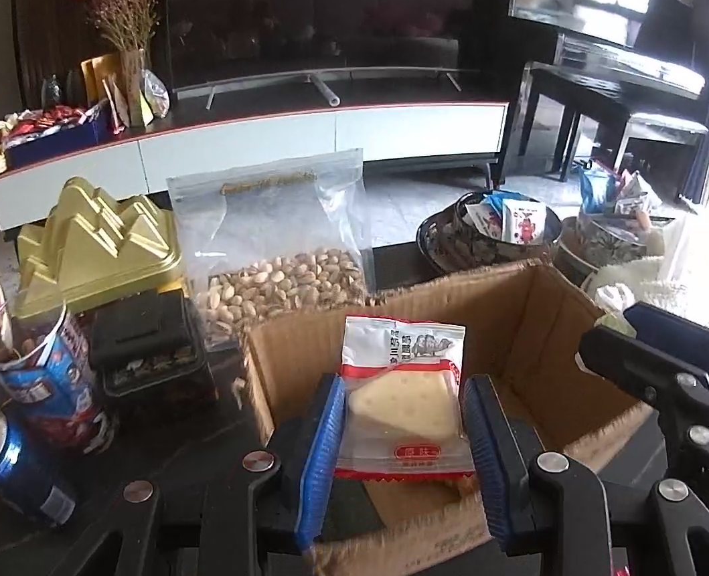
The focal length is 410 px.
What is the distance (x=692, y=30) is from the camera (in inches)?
52.90

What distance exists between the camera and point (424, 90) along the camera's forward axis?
4.658 ft

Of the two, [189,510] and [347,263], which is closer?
[189,510]

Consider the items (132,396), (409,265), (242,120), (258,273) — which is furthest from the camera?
(242,120)

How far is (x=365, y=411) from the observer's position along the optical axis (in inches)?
4.76

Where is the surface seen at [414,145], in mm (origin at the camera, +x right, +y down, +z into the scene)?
(210, -514, 1411)

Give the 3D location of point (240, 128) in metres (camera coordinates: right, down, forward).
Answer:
(-0.370, -0.495, 1.195)

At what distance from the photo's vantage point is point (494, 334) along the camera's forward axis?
337 mm

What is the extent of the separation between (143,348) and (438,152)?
1.35 m

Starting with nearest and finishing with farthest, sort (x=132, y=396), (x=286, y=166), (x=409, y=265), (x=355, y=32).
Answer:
(x=132, y=396), (x=286, y=166), (x=409, y=265), (x=355, y=32)

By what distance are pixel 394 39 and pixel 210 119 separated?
0.79 m

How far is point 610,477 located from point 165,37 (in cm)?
162.9

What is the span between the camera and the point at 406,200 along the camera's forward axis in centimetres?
149.4

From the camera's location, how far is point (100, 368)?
316mm

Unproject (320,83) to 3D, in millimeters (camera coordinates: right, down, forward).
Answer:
(-143, -755, 1396)

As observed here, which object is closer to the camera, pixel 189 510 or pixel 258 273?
pixel 189 510

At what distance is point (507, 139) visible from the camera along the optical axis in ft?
4.88

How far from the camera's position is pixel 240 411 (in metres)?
0.38

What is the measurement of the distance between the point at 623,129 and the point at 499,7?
72.1 cm

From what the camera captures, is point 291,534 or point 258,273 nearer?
point 291,534

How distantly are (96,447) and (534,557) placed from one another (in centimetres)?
40.2

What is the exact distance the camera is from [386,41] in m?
1.42
